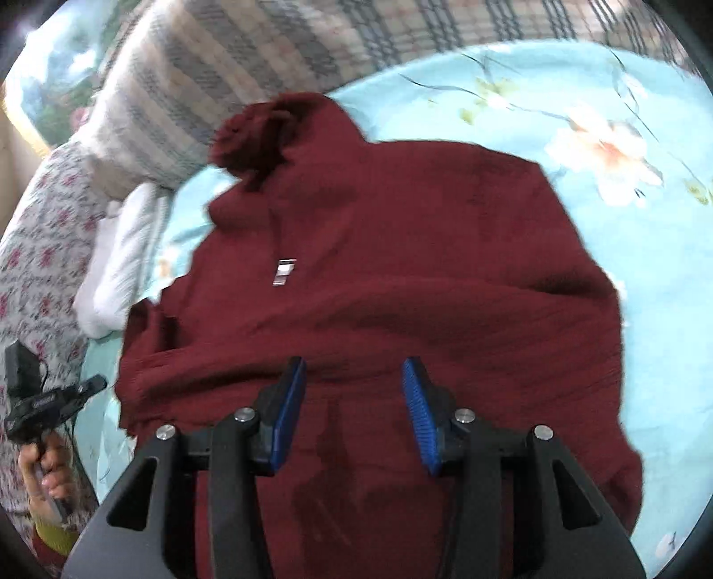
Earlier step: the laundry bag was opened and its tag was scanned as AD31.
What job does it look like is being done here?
Folding or arranging a garment
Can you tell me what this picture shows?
An open gripper with blue-lined jaws hovers over a dark red garment on a light blue floral sheet, with a hand holding another black device at the left.
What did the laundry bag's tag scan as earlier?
The laundry bag's tag was scanned as AD31.
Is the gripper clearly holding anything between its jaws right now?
No, the jaws are open over the fabric
What depth does the camera see point <226, 152> at?
about 27.5 cm
How far would I have to move to get from point <187, 123> to the maroon hoodie near <379, 250> in a straight line?
about 40.7 cm
